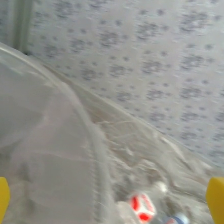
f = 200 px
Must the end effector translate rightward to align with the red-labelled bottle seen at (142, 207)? yes
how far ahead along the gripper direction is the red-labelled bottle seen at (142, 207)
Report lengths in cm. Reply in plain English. 21.3 centimetres along the approach axis.
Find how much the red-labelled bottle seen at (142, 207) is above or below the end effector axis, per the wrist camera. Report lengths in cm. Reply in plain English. That's 27.3 centimetres down, gripper frame.
